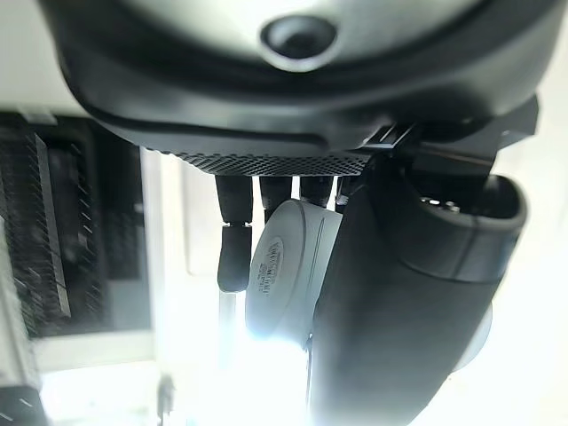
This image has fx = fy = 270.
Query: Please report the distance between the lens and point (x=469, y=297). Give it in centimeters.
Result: 6.1 centimeters
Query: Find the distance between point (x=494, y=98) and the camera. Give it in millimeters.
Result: 52 millimeters
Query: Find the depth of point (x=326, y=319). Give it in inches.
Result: 3.1 inches
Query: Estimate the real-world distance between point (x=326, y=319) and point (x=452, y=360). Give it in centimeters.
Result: 3.3 centimeters
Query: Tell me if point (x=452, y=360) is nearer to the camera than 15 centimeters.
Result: yes
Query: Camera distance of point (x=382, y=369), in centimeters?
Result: 7.2 centimeters
